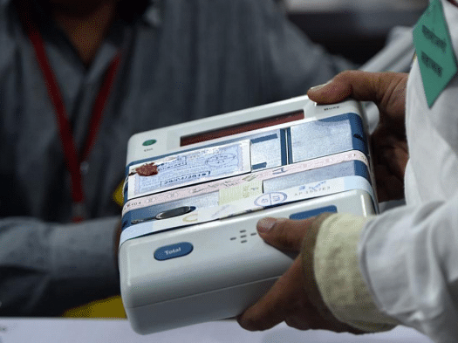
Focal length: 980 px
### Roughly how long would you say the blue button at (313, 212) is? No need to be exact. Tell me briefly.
My estimate is 33 mm.

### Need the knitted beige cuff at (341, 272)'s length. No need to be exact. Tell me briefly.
Looks like 79 mm.

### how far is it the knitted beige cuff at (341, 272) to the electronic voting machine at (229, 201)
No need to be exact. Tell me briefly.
The distance is about 115 mm.

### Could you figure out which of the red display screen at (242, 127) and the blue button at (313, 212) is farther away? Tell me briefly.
Probably the red display screen.

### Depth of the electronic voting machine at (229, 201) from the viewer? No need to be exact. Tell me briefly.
I'd say 715 mm.

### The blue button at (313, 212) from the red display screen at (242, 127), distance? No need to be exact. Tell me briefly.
About 149 mm, straight-line.

